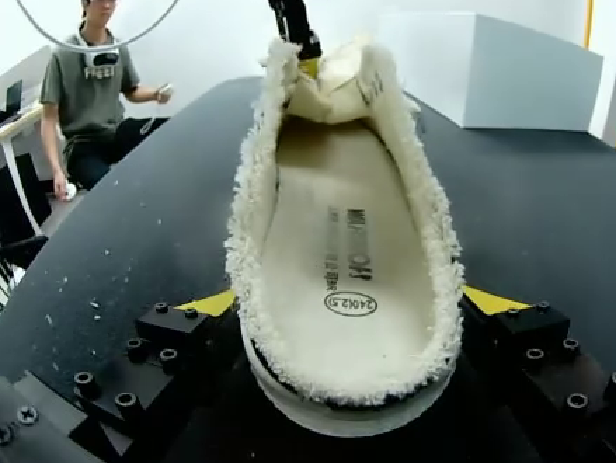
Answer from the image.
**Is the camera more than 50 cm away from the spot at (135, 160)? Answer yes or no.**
no

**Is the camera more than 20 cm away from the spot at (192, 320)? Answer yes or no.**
no

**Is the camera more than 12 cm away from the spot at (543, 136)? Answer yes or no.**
yes

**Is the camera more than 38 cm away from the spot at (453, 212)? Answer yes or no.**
no

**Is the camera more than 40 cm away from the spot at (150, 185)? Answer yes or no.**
no

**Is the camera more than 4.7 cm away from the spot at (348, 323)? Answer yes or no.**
yes

